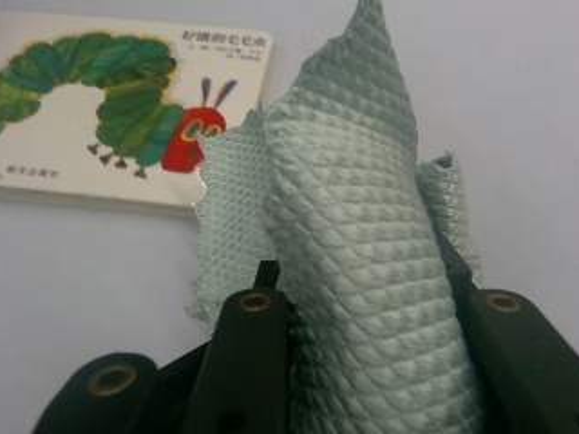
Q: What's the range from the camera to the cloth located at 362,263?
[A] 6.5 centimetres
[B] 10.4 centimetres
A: A
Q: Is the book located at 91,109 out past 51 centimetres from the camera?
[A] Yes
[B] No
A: B
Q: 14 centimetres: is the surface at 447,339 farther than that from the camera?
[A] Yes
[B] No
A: B
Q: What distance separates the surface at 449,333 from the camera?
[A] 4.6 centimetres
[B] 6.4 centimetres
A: B
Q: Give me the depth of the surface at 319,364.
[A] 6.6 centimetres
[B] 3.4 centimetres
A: A
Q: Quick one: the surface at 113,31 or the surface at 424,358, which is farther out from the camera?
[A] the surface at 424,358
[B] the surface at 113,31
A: B
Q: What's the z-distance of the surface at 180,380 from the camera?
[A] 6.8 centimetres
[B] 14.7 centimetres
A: A
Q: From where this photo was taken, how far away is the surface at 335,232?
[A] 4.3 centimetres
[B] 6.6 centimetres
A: B
